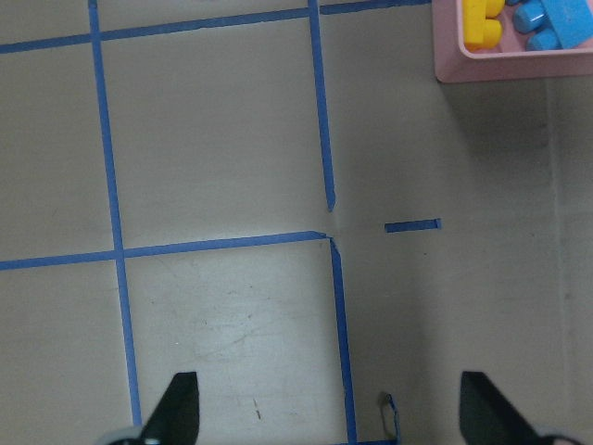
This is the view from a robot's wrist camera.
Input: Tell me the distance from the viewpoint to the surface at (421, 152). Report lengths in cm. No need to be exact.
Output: approx. 46 cm
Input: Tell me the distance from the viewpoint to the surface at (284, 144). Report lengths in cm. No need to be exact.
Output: approx. 47 cm
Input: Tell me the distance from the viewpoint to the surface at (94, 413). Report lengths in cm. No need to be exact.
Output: approx. 48 cm
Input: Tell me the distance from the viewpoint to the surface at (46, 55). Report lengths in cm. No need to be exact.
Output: approx. 47 cm
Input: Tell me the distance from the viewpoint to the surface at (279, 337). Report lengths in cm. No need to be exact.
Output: approx. 47 cm
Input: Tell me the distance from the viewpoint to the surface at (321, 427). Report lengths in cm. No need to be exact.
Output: approx. 48 cm
